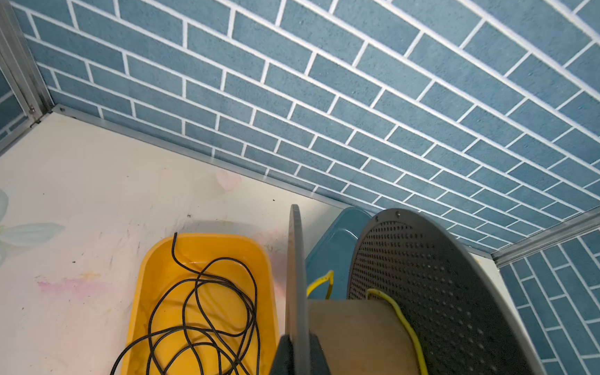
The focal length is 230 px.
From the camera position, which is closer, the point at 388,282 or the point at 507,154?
the point at 388,282

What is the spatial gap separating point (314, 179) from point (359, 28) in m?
0.29

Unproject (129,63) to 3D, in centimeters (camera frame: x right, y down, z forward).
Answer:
(-28.3, -18.9, 40.3)

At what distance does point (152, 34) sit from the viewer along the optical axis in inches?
14.63

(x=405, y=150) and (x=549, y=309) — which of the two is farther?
(x=549, y=309)

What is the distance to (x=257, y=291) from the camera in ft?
1.17

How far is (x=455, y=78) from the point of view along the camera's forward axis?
0.39 m

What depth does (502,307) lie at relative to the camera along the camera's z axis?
0.232 feet

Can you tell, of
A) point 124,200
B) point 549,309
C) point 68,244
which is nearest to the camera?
point 68,244

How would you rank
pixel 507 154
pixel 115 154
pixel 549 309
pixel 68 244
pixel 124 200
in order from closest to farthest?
pixel 68 244 → pixel 124 200 → pixel 115 154 → pixel 507 154 → pixel 549 309

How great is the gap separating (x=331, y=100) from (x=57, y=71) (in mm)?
475

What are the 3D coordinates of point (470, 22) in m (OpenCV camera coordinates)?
(0.228, -0.205, 0.338)

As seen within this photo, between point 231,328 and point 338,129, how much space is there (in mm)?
369

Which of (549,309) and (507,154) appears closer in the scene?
(507,154)

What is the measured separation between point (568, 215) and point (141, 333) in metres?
0.92

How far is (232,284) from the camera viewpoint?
1.176 feet

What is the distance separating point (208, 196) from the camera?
1.451 ft

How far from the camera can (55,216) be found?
12.89 inches

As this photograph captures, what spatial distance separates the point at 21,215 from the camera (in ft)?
1.03

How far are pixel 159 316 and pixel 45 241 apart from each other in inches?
7.15

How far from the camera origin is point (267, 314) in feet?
1.03

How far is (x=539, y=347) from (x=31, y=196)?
1114 millimetres

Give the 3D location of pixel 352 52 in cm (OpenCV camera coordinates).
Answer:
(7.8, -18.7, 37.2)
